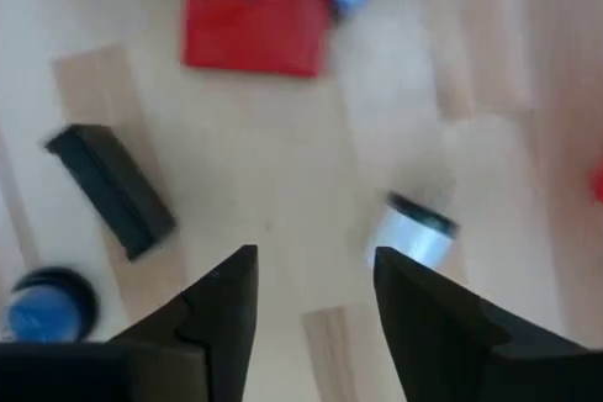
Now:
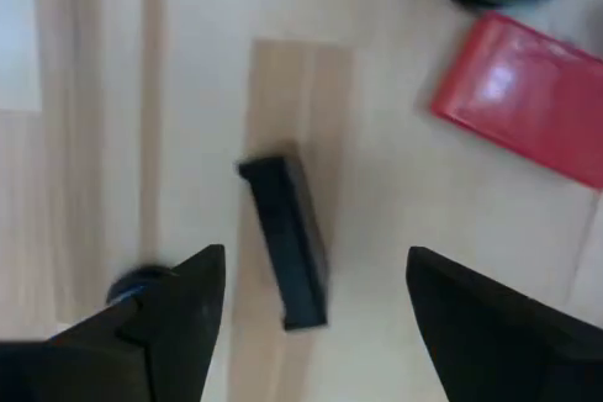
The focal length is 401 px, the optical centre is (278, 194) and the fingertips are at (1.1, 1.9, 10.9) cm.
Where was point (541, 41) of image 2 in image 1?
out of view
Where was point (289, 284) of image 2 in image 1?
[115, 221]
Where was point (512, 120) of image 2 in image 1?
[231, 49]
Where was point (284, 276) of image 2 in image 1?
[109, 217]
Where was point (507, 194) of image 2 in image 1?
[274, 109]
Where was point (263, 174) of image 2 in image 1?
[65, 144]
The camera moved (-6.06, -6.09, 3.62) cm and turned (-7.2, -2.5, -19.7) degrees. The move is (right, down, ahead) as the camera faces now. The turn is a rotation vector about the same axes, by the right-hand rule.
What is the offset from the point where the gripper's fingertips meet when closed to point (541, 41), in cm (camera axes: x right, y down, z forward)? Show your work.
Same point in image 1: out of view, so can't triangulate
Depth by eye: about 11.9 cm
Right of the camera = (x - centre x) * depth / focal length = (541 - 278) * 11.9 / 401 = 7.8 cm
Down from the camera = (y - centre y) * depth / focal length = (41 - 194) * 11.9 / 401 = -4.5 cm
From the fingertips = (right, down, depth) - fingertips = (7.8, -4.5, 11.9) - (1.1, 1.9, 10.9) = (6.7, -6.4, 1.0) cm
Between the fingers? no
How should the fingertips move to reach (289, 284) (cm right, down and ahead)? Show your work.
Same point in image 1: (115, 221)
Lens distortion: small
Corrected for the turn = (115, 221) rotated by (7.2, 2.5, 19.7) degrees = (143, 118)
Shift in y = 118 - 284 = -166 px
Pixels from centre = 118 - 194 = -76 px
Depth = (focal length * move down - pixels from centre * move ahead) / shift = (401 * (-6.09) - (-76) * 3.62) / (-166) = (-2442.09 - (-275.12)) / (-166) = -2166.97 / (-166) = 13.1 cm
Right of the camera = (x - centre x) * depth / focal length = (289 - 278) * 13.1 / 401 = 0.4 cm
Down from the camera = (y - centre y) * depth / focal length = (284 - 194) * 13.1 / 401 = 2.9 cm
From the fingertips = (right, down, depth) - fingertips = (0.4, 2.9, 13.1) - (1.1, 1.9, 10.9) = (-0.7, 1.0, 2.2) cm
Between the fingers? no
